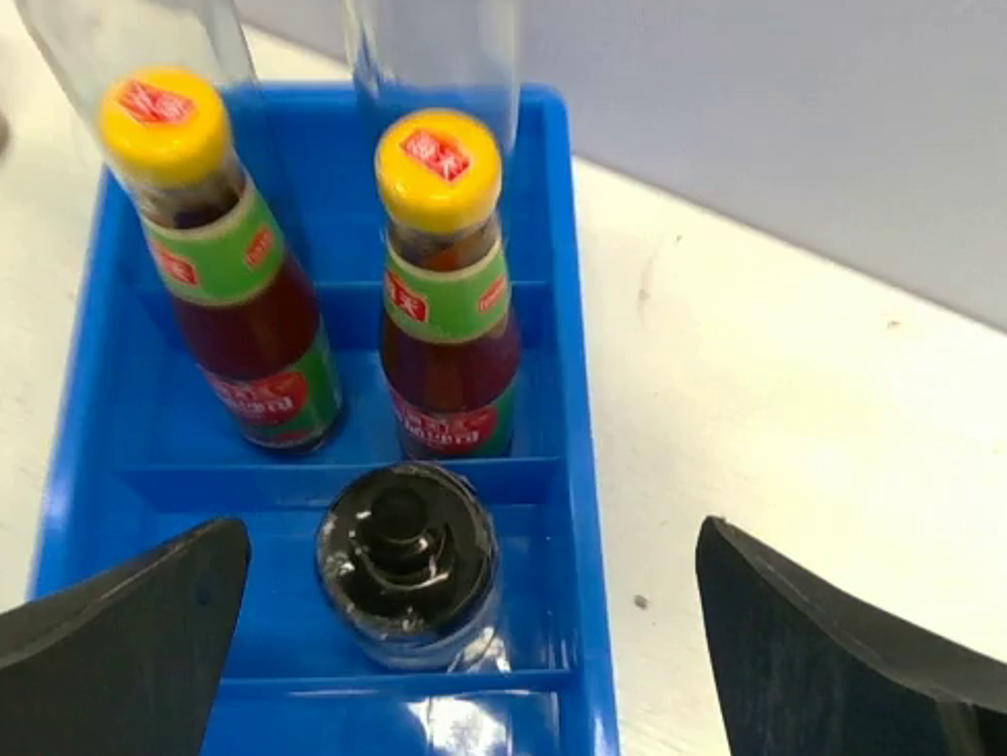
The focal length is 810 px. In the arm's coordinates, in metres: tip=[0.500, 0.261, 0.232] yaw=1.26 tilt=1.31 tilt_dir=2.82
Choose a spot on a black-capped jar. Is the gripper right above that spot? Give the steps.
Black-capped jar: at (405, 562)
Going straight down, the gripper lands at: (473, 678)
Gap right in the image ~ -0.020 m
Gap up in the image ~ 0.021 m
Image right, in the arm's axes = (cos(yaw), sin(yaw)) = (cos(1.26), sin(1.26)) = (0.306, 0.952)
Image up, in the arm's axes = (-sin(yaw), cos(yaw)) = (-0.952, 0.306)
Move = gap right * image right + gap up * image up = -0.020 * (0.306, 0.952) + 0.021 * (-0.952, 0.306) = (-0.026, -0.013) m
Goal = tip + move = (0.500, 0.261) + (-0.026, -0.013) = (0.474, 0.248) m
Length of the move = sqrt((-0.026)**2 + (-0.013)**2) = 0.029 m
Lined up (within 0.02 m)? 0.029 >= 0.02, so no
